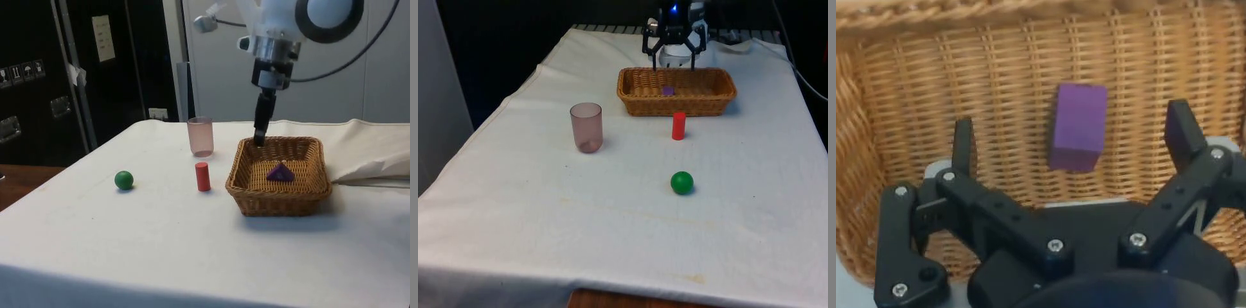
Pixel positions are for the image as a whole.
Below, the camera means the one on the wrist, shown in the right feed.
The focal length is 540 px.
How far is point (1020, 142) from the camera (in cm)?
36.2
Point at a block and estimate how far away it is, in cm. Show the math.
Location: (1077, 127)
Edges: (1073, 170), (1081, 84)
Size in the image = √((1081 − 1073)² + (170 − 84)²) = 86 px
Real size ≈ 5.8 cm
Distance = focal length × real size / size in the image = 540 × 5.8 / 86 = 36.4 cm
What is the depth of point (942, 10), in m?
0.272
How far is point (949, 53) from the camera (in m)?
0.334
